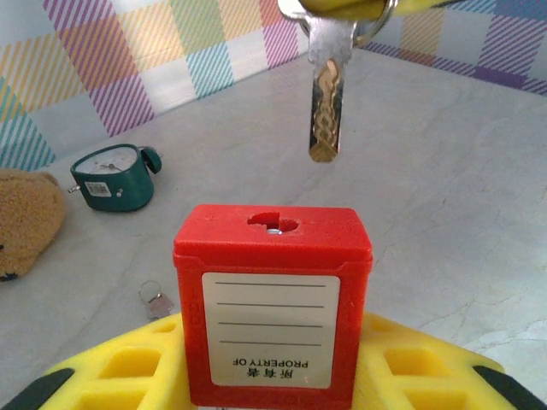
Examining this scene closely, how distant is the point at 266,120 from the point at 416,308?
1.207 ft

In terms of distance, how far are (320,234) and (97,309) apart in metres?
0.321

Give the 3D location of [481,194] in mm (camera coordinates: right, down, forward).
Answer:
(237, -13, 371)

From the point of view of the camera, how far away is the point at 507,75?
608 mm

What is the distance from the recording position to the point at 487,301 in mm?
280

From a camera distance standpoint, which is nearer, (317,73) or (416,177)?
(317,73)

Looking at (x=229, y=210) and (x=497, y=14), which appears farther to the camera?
(x=497, y=14)

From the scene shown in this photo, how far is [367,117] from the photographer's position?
0.517 metres

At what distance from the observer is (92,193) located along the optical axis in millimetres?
399

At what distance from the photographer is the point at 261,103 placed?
1.943 ft

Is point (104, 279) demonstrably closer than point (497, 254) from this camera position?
No

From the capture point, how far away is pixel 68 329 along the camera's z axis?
12.08 inches

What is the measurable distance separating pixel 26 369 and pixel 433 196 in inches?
16.98

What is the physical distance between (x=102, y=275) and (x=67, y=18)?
0.370 metres

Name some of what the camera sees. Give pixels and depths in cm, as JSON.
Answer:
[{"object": "keyhole", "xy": [273, 225], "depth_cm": 7.5}, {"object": "red padlock", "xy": [273, 298], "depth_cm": 6.6}, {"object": "tan teddy bear", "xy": [25, 223], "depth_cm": 33.6}, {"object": "grey marbled table", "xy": [445, 213], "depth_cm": 35.8}, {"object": "silvery key", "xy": [326, 94], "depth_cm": 7.6}, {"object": "plaid wall", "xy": [172, 51], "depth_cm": 57.2}]

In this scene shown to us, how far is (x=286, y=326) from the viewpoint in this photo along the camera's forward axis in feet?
0.223

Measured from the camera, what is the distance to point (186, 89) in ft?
2.033

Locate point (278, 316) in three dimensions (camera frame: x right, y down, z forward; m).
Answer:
(0.002, 0.022, 0.067)
